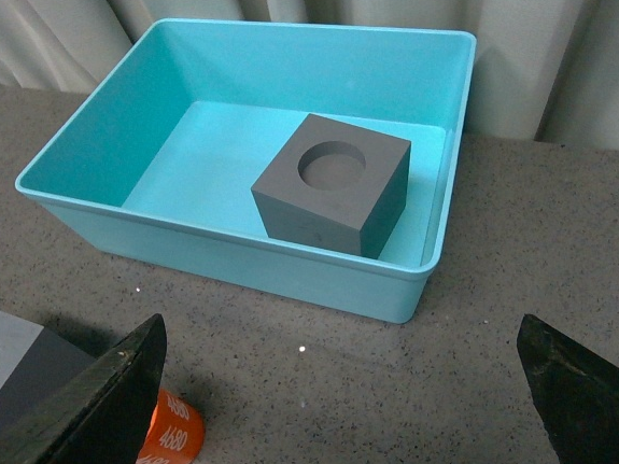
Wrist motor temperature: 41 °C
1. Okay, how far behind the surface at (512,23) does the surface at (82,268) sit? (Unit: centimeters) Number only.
5.7
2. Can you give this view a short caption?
Grey block in a blue bin
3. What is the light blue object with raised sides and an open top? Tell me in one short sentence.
It is an open rectangular plastic bin.
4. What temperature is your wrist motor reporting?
41 °C
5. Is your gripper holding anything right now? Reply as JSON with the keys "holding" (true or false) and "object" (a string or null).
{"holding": false, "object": null}
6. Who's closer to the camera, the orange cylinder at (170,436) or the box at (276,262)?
orange cylinder
